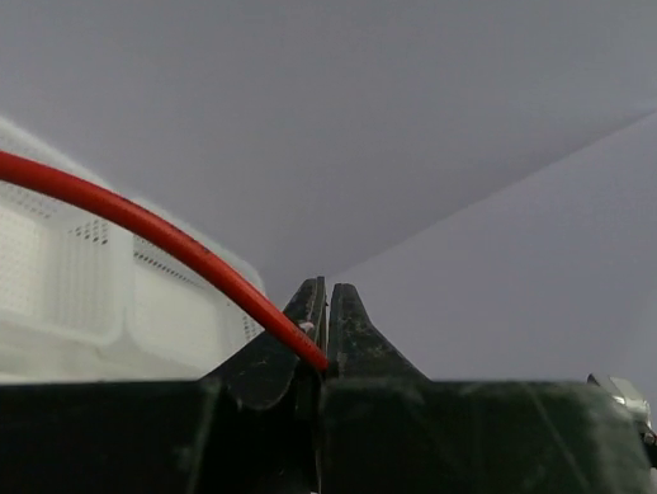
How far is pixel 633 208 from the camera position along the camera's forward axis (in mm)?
835

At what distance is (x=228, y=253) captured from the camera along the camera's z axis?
3.114 ft

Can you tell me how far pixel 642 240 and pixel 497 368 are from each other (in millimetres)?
326

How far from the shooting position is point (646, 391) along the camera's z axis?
2.383 feet

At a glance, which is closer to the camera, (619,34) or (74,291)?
(74,291)

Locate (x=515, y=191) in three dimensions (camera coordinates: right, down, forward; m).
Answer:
(0.369, -0.110, 0.960)

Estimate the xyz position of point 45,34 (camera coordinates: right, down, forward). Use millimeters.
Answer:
(-311, -232, 548)

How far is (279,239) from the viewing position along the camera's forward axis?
3.128ft

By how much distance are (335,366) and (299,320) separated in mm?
26

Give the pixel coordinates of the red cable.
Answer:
(104,210)

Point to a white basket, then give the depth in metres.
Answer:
(28, 258), 0.677 metres

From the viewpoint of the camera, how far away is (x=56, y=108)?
2.054 ft

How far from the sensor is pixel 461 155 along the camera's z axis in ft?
2.833

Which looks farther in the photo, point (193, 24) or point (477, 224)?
point (477, 224)

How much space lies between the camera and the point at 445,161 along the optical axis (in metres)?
0.870

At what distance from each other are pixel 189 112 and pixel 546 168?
2.197 ft

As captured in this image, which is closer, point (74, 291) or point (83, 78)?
point (83, 78)

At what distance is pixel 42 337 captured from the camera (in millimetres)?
586

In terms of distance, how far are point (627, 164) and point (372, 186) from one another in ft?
1.529
